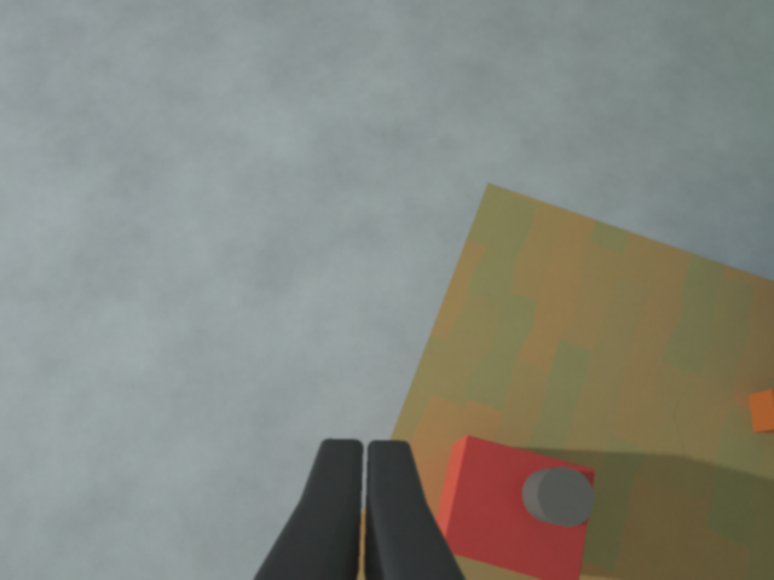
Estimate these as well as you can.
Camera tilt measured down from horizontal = 72 deg
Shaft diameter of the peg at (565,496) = 1 inch
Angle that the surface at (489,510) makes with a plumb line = 90 deg
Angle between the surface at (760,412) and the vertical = 0 deg
